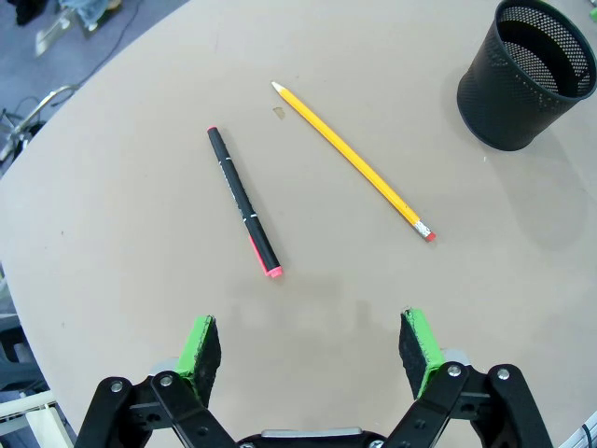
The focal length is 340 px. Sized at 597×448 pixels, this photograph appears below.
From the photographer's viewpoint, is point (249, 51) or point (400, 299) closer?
point (400, 299)

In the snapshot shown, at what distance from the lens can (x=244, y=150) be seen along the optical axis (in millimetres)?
269

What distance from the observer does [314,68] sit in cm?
26.9

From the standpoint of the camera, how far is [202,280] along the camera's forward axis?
26.1cm

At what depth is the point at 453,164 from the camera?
0.243 metres

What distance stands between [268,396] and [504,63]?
0.285 metres

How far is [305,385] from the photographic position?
0.240 metres

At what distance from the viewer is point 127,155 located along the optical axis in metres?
0.286

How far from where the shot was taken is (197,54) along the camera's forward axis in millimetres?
288

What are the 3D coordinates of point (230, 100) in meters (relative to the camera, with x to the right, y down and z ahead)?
(-0.058, -0.112, 0.276)

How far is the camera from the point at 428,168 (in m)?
0.246

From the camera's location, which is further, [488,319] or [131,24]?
[131,24]

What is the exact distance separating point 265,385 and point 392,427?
0.350ft

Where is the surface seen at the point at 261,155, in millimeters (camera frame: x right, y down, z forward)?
(-29, -59, 266)

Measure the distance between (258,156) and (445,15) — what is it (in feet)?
0.748

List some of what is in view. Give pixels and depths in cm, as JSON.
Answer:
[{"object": "black pen", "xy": [243, 200], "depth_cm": 25.5}]

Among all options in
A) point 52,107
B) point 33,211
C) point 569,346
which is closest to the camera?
point 569,346

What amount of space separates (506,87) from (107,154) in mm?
340
